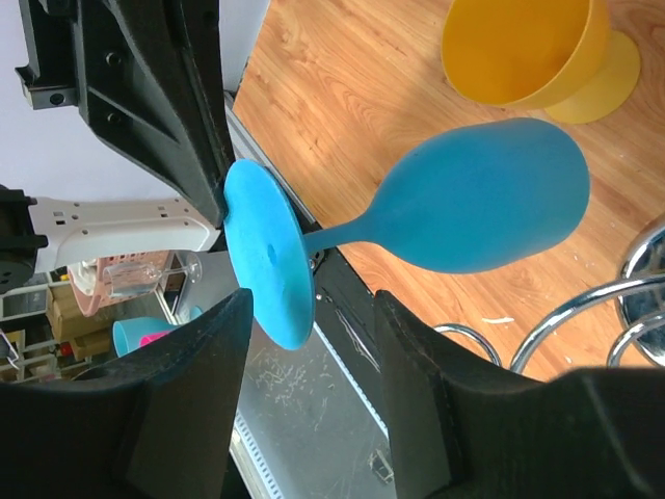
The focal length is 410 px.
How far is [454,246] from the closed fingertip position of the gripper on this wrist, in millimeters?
74

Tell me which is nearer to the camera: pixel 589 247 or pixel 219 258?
pixel 589 247

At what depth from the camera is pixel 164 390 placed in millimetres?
68

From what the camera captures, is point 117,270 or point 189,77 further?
point 117,270

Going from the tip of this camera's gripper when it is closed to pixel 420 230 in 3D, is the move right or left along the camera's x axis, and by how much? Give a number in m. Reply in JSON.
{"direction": "right", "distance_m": 0.046}

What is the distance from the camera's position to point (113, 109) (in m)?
0.185

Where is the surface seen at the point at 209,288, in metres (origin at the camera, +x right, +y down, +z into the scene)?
(-0.257, 0.089, 0.865)

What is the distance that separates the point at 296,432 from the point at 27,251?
1.676 feet

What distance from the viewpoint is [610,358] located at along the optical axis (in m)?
0.211

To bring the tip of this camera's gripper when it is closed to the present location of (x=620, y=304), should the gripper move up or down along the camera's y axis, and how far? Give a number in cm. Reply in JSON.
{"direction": "down", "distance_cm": 2.7}

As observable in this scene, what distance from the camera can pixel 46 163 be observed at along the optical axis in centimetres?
67.8

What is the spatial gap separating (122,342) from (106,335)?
3.956 m

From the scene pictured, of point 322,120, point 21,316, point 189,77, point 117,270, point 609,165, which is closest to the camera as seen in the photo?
point 189,77

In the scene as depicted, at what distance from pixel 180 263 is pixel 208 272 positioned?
12.8 centimetres

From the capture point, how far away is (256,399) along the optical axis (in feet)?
2.561

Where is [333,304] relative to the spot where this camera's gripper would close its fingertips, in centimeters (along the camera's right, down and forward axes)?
(1.2, 6.4, 44.4)

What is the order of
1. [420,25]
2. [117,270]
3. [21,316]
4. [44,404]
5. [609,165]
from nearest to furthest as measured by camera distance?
1. [44,404]
2. [609,165]
3. [420,25]
4. [117,270]
5. [21,316]

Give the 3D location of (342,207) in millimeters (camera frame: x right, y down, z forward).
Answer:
(18, -54, 561)

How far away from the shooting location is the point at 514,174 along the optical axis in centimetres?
18.4

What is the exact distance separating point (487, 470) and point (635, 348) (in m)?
0.376

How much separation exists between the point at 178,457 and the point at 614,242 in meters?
0.380

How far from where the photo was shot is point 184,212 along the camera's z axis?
49.1 cm

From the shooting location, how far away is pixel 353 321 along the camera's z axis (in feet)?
1.859

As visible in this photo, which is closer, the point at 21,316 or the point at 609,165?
the point at 609,165

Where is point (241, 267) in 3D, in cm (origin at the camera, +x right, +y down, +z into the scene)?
(-3.9, 0.9, 17.9)

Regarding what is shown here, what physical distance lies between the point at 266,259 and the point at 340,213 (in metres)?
0.416

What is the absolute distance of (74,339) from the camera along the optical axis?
4.031 metres
